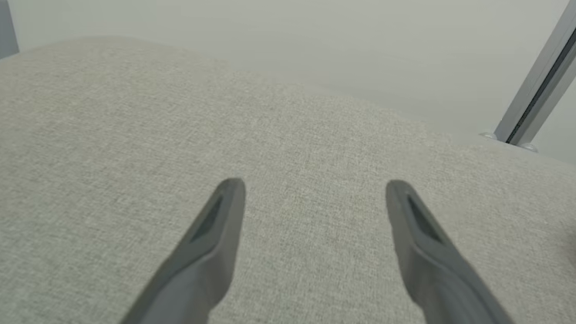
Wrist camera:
Relative to the camera, the spot at (554, 284) sits at a depth of 7.9 in.
When the spot at (468, 183) and the spot at (118, 160) are compared by camera distance, the farther is the spot at (468, 183).
The camera is separated from the spot at (75, 23) by 30.5 in.
The camera is separated from the spot at (98, 59) by 14.5 in.
Comparing the spot at (104, 291) with the spot at (152, 79), the object at greater depth is the spot at (152, 79).
From the spot at (554, 284) to the spot at (118, 160) it is 10.6 in.
